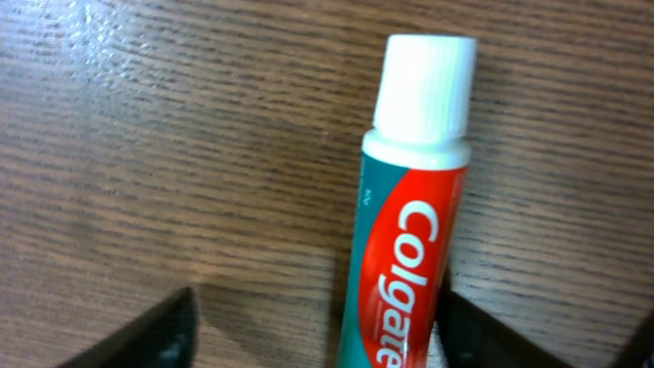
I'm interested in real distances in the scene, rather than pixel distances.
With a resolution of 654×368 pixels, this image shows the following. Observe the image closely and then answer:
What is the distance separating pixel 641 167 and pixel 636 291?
0.04m

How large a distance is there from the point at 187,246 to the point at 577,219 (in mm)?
106

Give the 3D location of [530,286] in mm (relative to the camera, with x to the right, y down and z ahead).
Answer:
(59, 30, 94)

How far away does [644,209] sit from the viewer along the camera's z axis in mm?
85

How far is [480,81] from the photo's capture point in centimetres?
7.6

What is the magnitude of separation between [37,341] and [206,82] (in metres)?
0.11

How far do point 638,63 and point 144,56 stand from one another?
11.2 cm

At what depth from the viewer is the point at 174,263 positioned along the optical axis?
0.10 m

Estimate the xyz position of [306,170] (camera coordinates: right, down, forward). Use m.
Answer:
(-0.005, -0.003, 0.085)

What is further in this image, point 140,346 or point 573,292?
point 573,292

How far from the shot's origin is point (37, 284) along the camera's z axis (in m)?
0.10

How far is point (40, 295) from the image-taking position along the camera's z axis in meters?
0.10

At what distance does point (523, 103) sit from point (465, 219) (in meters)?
0.03

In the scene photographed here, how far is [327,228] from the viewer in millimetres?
90

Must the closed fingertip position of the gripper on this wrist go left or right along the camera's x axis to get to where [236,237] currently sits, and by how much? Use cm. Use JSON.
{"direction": "left", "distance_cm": 2.4}

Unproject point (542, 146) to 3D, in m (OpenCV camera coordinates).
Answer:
(0.054, -0.009, 0.081)

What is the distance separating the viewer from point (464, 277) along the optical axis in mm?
94

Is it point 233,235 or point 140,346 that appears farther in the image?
point 233,235

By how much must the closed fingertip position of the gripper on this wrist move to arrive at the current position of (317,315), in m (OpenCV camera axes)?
(-0.002, 0.005, 0.005)

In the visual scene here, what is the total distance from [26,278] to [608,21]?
16.8cm

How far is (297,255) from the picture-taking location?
0.09 m

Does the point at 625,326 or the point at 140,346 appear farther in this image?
the point at 625,326

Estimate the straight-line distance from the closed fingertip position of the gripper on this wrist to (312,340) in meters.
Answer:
0.02

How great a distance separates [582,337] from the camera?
9.9 centimetres

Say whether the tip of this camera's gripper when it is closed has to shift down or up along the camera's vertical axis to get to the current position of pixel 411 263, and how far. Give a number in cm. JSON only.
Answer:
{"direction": "up", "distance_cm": 1.8}
